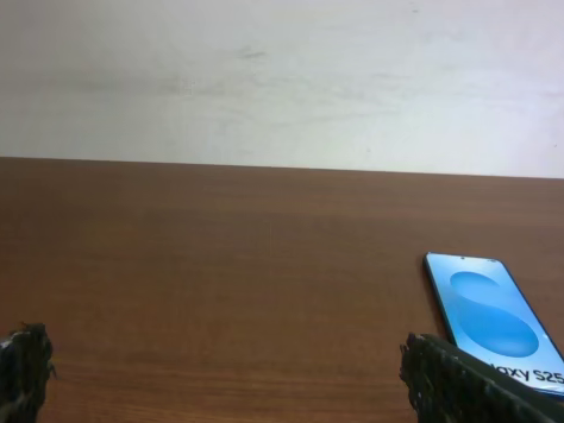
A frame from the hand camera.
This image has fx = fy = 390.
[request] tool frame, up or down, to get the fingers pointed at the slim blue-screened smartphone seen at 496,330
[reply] down
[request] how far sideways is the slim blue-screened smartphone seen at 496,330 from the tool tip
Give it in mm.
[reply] right by 214
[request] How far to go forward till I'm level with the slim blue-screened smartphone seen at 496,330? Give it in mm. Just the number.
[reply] 167
